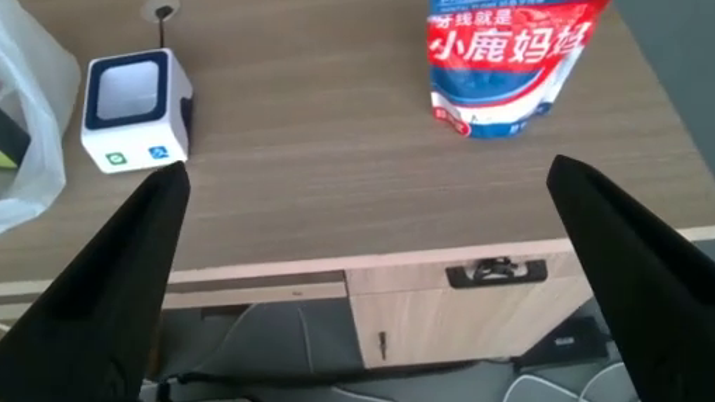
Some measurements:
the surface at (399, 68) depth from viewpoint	545mm
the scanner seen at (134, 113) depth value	449mm
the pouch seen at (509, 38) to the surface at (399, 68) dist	165mm
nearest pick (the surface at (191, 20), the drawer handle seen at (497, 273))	the drawer handle seen at (497, 273)
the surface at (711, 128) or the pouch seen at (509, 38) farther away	the surface at (711, 128)
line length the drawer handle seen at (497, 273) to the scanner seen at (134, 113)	408mm
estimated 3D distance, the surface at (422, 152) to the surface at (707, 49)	1623mm
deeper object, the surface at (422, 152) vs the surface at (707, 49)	the surface at (707, 49)
